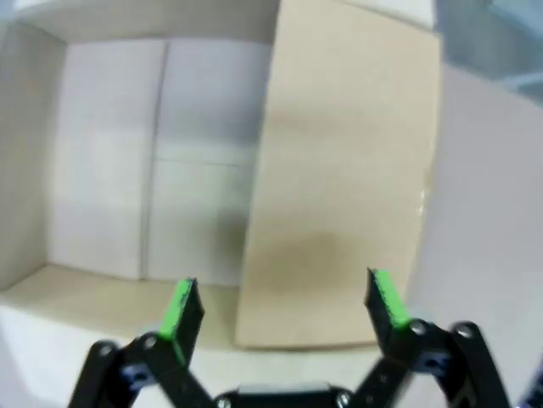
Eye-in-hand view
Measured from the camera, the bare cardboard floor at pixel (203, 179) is 28 centimeters away.
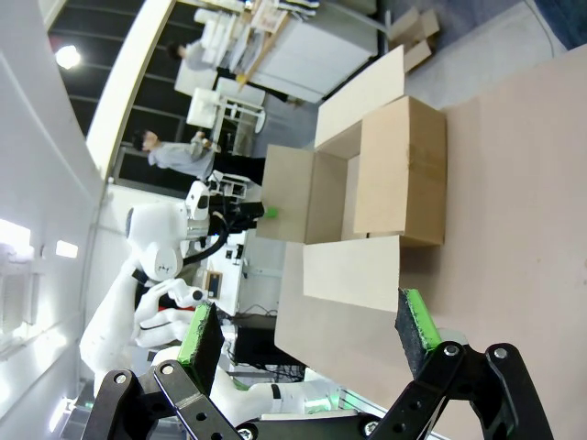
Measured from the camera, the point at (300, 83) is 293 centimeters away.
